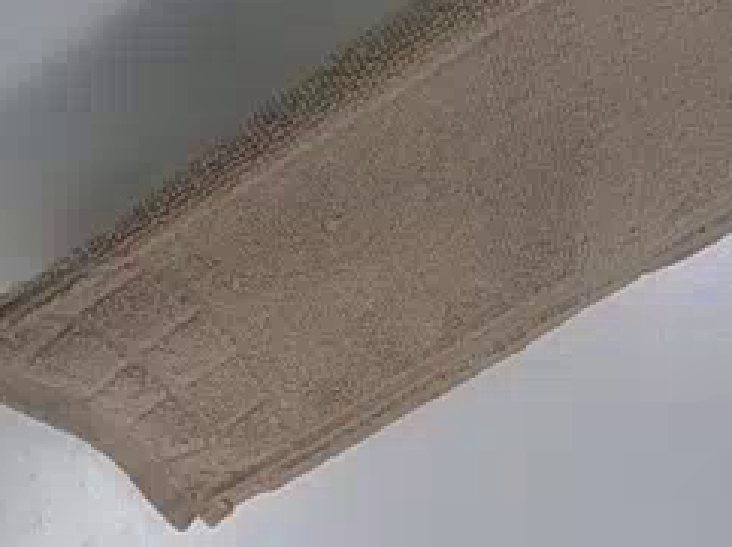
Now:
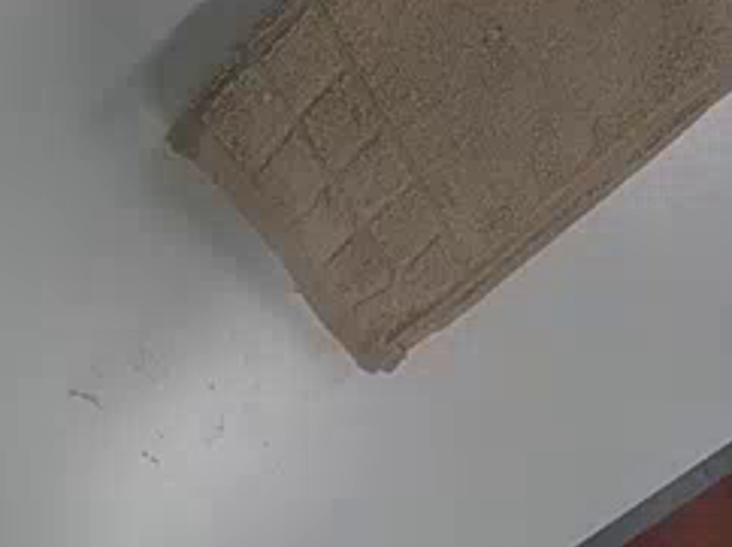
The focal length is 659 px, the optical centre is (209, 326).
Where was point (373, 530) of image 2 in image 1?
out of view
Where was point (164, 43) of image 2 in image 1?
[4, 111]
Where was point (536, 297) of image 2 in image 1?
[410, 449]
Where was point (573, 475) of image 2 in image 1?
out of view
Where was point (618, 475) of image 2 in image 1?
out of view
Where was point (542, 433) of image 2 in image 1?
out of view
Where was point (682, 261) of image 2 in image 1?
[578, 440]
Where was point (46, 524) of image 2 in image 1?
out of view
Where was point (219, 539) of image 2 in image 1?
out of view
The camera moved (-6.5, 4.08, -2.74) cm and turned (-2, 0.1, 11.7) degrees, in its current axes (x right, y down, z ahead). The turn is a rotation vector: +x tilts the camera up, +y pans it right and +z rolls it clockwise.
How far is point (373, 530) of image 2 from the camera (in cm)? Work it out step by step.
Same point in image 1: out of view, so can't triangulate
Depth ≈ 38.4 cm
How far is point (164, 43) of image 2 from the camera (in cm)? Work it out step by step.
Same point in image 1: (4, 111)
Lens distortion: small
With the camera's turn undone = (4, 111) rotated by (2, -0.1, -11.7) degrees = (-42, 132)
Parallax in x = -42 - 164 = -206 px
Pixels from centre = -42 - 209 = -251 px
Depth = (focal length * move right - pixels from centre * move ahead) / parallax = (659 * (-6.5) - (-251) * (-2.74)) / (-206) = (-4283.5 - 687.74) / (-206) = -4971.24 / (-206) = 24.1 cm
